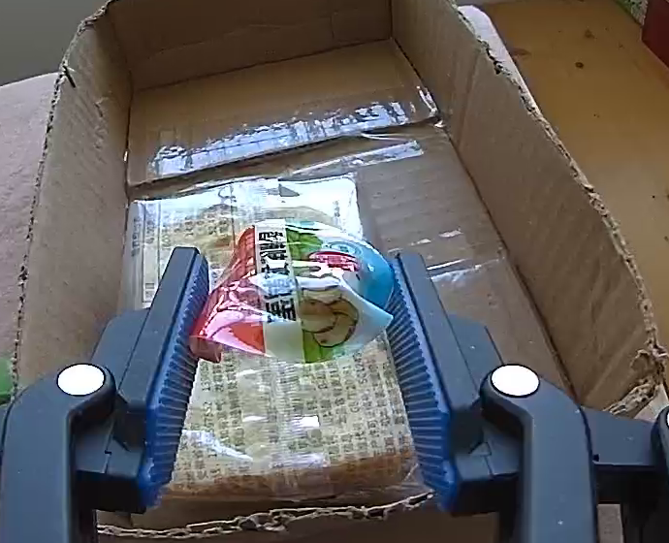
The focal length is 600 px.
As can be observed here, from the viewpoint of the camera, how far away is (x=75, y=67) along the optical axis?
9.69 inches

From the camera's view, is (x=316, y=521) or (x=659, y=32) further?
(x=659, y=32)

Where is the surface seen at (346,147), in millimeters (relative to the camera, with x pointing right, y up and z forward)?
(6, 57, 271)

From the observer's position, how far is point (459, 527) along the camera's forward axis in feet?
0.576

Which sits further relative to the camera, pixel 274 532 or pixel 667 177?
pixel 667 177

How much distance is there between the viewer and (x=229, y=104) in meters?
0.298

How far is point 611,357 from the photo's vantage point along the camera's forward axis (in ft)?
0.541

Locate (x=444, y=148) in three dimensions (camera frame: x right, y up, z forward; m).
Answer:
(0.050, 0.054, 0.265)

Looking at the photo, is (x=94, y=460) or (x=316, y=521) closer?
(x=94, y=460)

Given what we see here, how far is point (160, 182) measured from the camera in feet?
0.889

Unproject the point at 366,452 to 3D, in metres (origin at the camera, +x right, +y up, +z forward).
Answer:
(0.009, -0.050, 0.159)

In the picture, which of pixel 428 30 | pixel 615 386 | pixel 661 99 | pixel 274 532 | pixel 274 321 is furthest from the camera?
pixel 661 99

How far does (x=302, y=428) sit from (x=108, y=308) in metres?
0.098

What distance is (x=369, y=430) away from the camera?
163mm

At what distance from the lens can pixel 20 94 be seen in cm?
33.3

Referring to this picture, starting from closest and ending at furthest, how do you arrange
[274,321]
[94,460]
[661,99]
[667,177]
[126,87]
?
[94,460]
[274,321]
[126,87]
[667,177]
[661,99]

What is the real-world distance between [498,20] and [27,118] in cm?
64.5

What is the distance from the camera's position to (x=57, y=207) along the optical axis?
20.0cm

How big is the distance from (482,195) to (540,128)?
6.0cm

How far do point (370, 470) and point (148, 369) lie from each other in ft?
0.300

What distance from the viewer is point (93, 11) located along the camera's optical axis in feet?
2.255

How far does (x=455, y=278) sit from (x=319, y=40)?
16.7 cm

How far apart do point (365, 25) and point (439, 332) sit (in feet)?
0.849
